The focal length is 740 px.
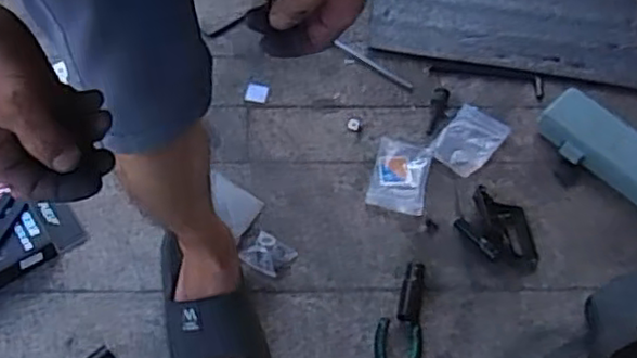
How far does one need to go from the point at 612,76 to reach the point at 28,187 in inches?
38.51

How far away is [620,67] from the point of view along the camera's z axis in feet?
3.870

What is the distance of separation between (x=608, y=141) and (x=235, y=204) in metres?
0.534

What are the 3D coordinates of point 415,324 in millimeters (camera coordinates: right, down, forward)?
(119, 180, 942)

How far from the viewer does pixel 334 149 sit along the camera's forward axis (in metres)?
1.079

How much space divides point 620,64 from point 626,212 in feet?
0.866

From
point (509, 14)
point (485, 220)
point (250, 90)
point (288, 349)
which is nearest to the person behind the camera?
point (288, 349)

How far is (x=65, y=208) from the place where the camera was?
38.84 inches

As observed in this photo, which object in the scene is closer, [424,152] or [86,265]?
[86,265]

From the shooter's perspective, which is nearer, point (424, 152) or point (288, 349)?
point (288, 349)

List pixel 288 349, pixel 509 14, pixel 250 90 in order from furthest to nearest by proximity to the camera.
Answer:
pixel 509 14
pixel 250 90
pixel 288 349

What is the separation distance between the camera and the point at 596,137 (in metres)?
1.077

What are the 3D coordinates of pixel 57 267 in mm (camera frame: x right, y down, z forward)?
(-339, 115, 954)

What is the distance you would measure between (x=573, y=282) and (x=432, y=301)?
0.184 meters

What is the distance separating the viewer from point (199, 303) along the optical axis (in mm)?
877

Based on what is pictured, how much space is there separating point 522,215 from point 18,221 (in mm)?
668

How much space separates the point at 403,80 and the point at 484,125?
5.54 inches

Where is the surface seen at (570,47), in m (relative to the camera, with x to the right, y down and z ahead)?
(0.397, -0.209, 1.193)

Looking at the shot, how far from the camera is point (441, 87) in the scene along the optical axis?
1.144 metres

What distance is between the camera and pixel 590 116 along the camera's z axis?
43.17 inches

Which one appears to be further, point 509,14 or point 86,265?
point 509,14

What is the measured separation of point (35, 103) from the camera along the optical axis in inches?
16.21

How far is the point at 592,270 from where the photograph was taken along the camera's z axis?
3.252 ft
